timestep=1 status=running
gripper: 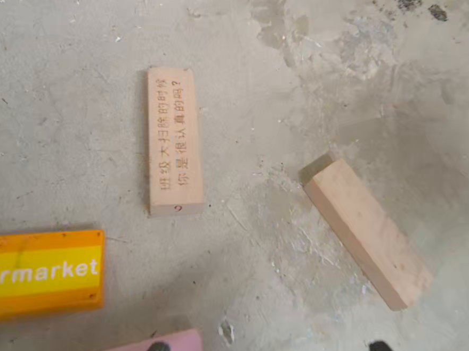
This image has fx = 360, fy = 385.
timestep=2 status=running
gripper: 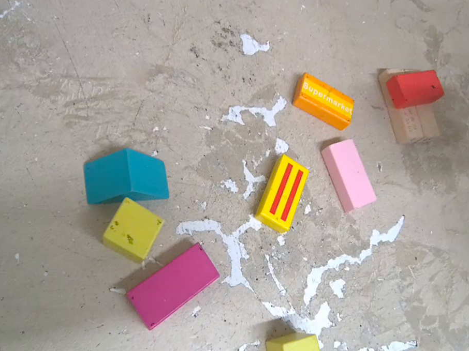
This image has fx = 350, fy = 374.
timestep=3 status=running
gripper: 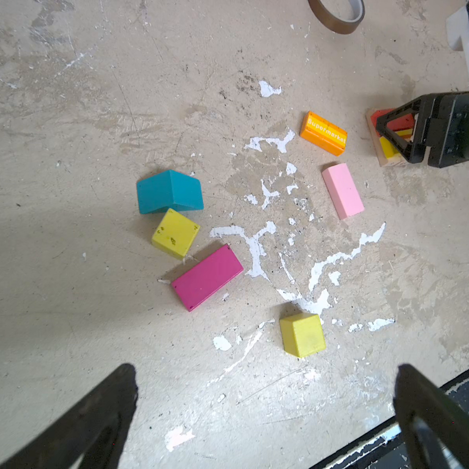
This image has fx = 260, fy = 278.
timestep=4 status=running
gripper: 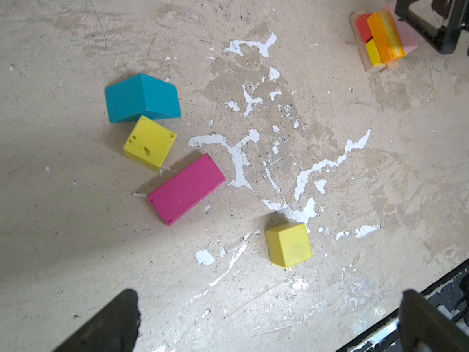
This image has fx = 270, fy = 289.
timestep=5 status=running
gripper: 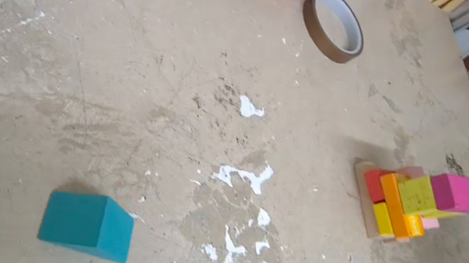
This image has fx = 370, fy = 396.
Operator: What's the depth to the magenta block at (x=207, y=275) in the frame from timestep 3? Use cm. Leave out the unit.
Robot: 23.7
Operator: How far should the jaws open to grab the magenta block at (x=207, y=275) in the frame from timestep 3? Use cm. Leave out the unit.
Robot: 2.9
